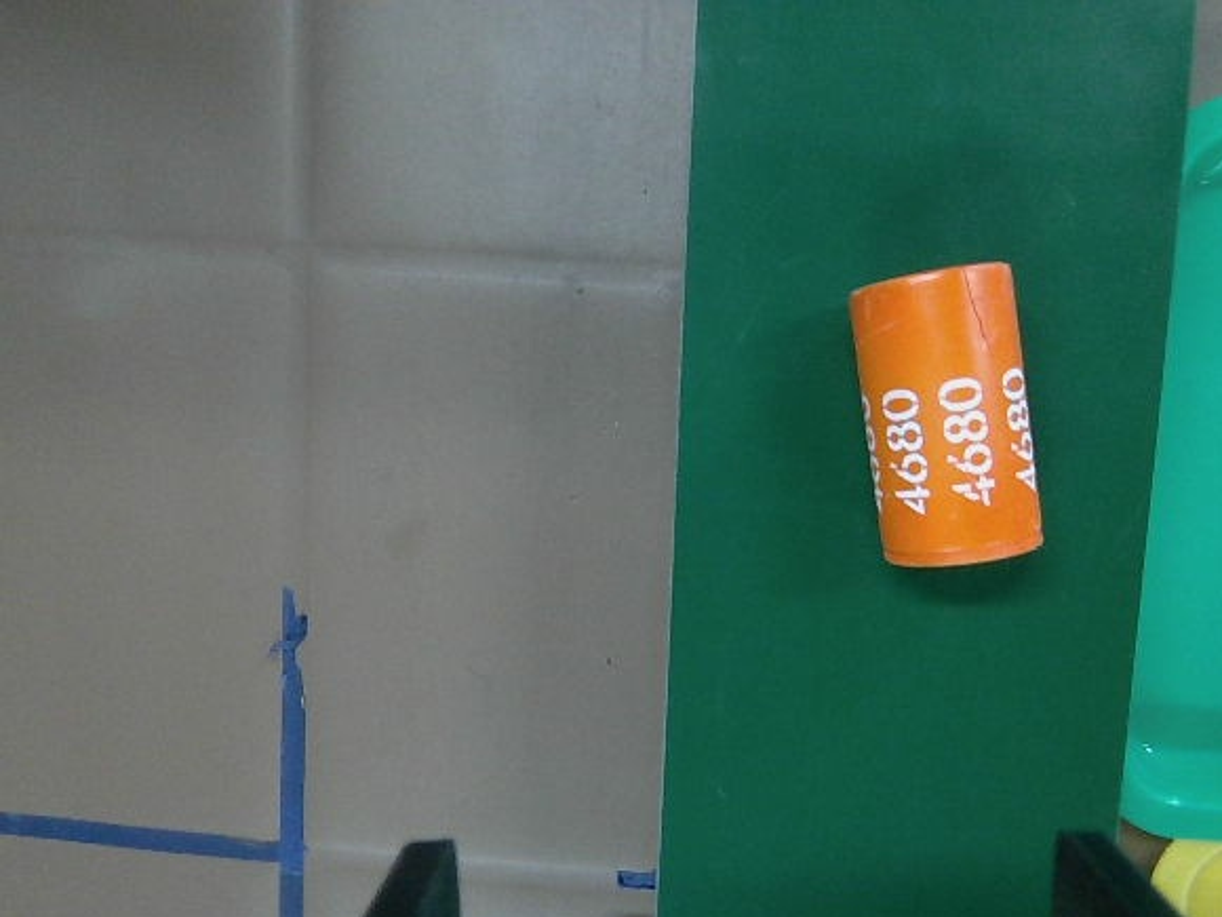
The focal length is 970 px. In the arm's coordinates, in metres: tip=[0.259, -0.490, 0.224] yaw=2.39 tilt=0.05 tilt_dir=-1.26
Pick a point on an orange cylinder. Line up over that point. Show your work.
Orange cylinder: pixel (938, 336)
Spot straight below the gripper: (739, 655)
Gap right in the picture ≈ 0.056 m
Gap up in the picture ≈ 0.097 m
Picture right, in the arm's axes = (cos(yaw), sin(yaw)) = (cos(2.39), sin(2.39)) = (-0.731, 0.683)
Picture up, in the arm's axes = (-sin(yaw), cos(yaw)) = (-0.683, -0.731)
Move = gap right · picture right + gap up · picture up = 0.056 · (-0.731, 0.683) + 0.097 · (-0.683, -0.731) = (-0.107, -0.033) m
New position = tip + move = (0.259, -0.490) + (-0.107, -0.033) = (0.152, -0.523) m
Distance to move = √((-0.107)² + (-0.033)²) = 0.112 m
Lined up already (within 0.02 m)? 0.112 ≥ 0.02, so no
